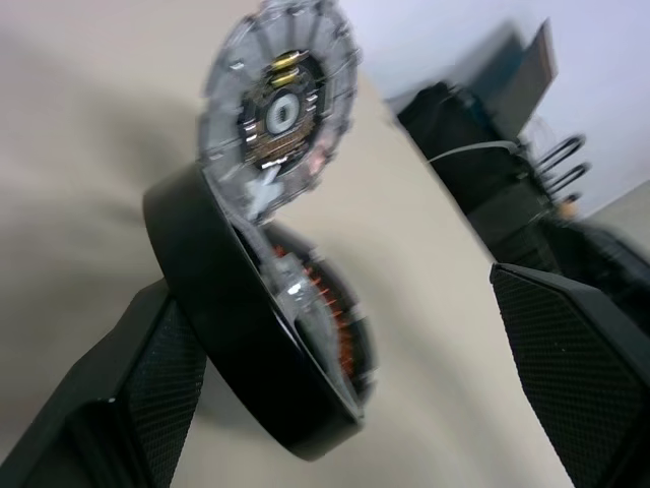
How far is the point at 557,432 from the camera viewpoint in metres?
0.076

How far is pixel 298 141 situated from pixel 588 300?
14.3 centimetres

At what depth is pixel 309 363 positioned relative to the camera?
0.075 m

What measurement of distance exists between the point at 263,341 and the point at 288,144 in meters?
0.130

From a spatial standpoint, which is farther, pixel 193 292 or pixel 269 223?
pixel 269 223

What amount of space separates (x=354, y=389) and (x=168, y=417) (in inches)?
4.36

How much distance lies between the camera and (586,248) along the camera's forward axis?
0.482 feet

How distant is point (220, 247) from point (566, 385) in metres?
0.068

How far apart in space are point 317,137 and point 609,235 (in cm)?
13.0

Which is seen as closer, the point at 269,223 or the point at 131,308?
the point at 131,308

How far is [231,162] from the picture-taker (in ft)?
0.509

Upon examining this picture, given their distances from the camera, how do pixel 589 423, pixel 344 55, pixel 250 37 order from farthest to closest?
pixel 344 55
pixel 250 37
pixel 589 423

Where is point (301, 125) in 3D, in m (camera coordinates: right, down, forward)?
(-0.010, -0.056, 0.184)

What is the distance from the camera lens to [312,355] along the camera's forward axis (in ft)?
0.255

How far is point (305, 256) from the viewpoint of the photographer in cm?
20.1

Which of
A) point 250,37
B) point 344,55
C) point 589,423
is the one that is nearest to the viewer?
point 589,423

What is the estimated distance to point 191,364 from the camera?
3.10 inches

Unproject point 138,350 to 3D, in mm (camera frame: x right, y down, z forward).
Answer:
(-28, 16, 61)

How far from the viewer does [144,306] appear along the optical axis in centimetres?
7.0

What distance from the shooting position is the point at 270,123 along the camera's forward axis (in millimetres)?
168

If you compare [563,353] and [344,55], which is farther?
[344,55]

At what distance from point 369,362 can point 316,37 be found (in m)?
0.142

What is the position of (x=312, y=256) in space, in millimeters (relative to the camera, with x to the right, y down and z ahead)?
(-6, 5, 203)
